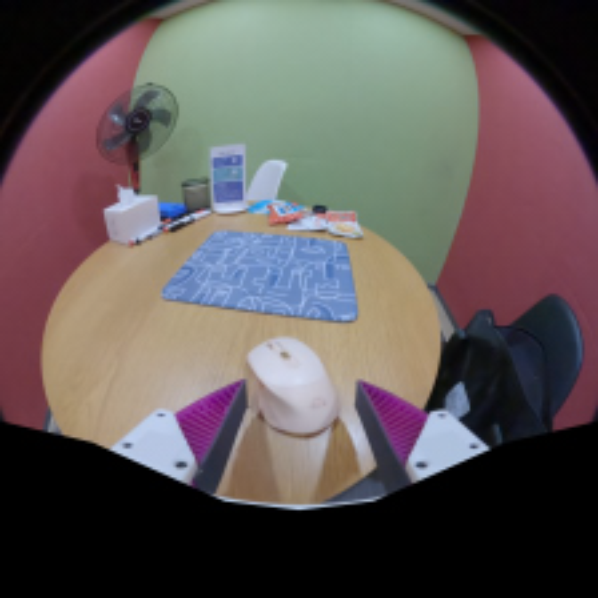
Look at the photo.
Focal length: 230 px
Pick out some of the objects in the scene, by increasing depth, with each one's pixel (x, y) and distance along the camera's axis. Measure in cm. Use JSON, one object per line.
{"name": "white computer mouse", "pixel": [294, 396], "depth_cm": 18.4}
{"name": "blue patterned mouse pad", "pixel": [300, 276], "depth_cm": 38.3}
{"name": "white tissue box", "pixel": [126, 222], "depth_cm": 42.1}
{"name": "white sign stand", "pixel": [228, 164], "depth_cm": 53.4}
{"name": "snack packet", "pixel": [337, 228], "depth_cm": 56.1}
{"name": "snack packet", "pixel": [278, 212], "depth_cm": 56.3}
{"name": "snack packet", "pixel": [308, 222], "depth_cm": 56.4}
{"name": "dark mesh pen holder", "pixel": [196, 196], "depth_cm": 58.0}
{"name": "snack packet", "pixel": [327, 220], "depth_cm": 59.4}
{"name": "snack packet", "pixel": [260, 206], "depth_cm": 65.6}
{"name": "white chair", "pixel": [265, 182], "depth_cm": 99.8}

